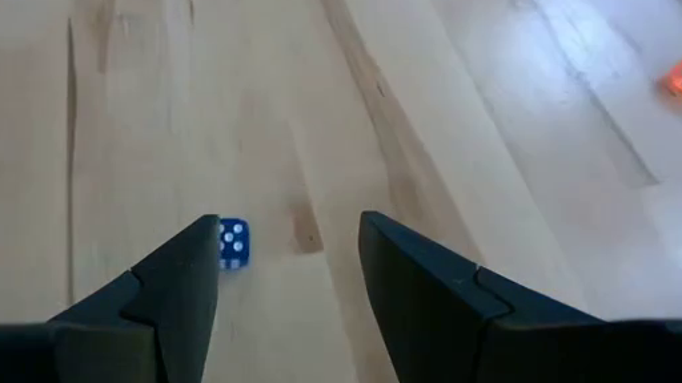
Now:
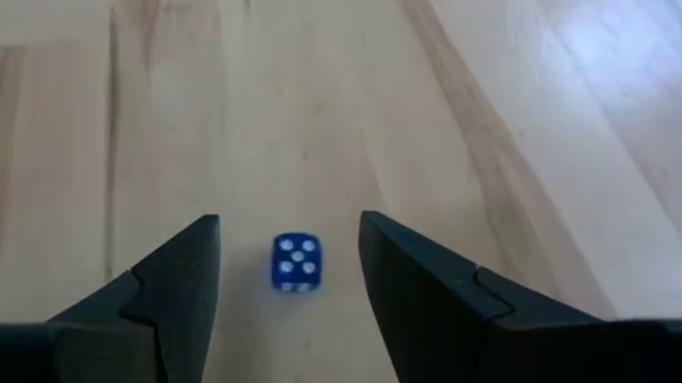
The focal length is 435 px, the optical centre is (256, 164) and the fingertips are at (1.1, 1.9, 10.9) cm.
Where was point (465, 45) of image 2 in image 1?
[379, 53]
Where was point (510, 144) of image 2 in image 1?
[412, 133]
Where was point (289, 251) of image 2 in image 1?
[223, 233]
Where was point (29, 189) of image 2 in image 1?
out of view
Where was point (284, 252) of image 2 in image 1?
[219, 234]
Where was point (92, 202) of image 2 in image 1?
[54, 193]
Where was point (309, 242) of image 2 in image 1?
[238, 225]
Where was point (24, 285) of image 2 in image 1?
out of view
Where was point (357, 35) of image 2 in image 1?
[287, 44]
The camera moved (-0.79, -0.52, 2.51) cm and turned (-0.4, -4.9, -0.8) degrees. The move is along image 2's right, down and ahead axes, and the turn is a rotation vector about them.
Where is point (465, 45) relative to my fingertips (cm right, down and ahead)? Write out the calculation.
Same point in image 1: (379, 53)
Lens distortion: small
With the camera's turn undone = (379, 53) rotated by (0.4, 4.9, 0.8) degrees = (422, 49)
Parallax in x = 422 - 465 = -43 px
Pixels from centre = 422 - 256 = 166 px
Depth = (focal length * move right - pixels from centre * move ahead) / parallax = (435 * (-0.79) - 166 * 2.51) / (-43) = (-343.65 - 416.66) / (-43) = -760.31 / (-43) = 17.7 cm
Right of the camera = (x - centre x) * depth / focal length = (465 - 256) * 17.7 / 435 = 8.5 cm
Down from the camera = (y - centre y) * depth / focal length = (45 - 164) * 17.7 / 435 = -4.8 cm
From the fingertips = (right, down, depth) - fingertips = (8.5, -4.8, 17.7) - (1.1, 1.9, 10.9) = (7.4, -6.7, 6.8) cm
Would the fingertips close on that exact spot? no
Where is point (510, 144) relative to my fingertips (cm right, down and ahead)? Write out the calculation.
Same point in image 1: (412, 133)
Lens distortion: small
With the camera's turn undone = (412, 133) rotated by (0.4, 4.9, 0.8) degrees = (456, 131)
Parallax in x = 456 - 510 = -54 px
Pixels from centre = 456 - 256 = 200 px
Depth = (focal length * move right - pixels from centre * move ahead) / parallax = (435 * (-0.79) - 200 * 2.51) / (-54) = (-343.65 - 502) / (-54) = -845.65 / (-54) = 15.7 cm
Right of the camera = (x - centre x) * depth / focal length = (510 - 256) * 15.7 / 435 = 9.2 cm
Down from the camera = (y - centre y) * depth / focal length = (144 - 164) * 15.7 / 435 = -0.7 cm
From the fingertips = (right, down, depth) - fingertips = (9.2, -0.7, 15.7) - (1.1, 1.9, 10.9) = (8.1, -2.6, 4.8) cm
Would the fingertips close on that exact spot? no
